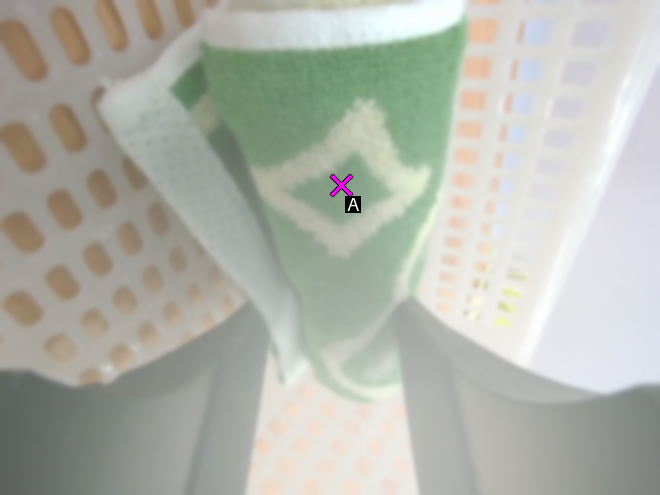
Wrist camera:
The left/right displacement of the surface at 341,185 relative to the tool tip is 2 mm right.
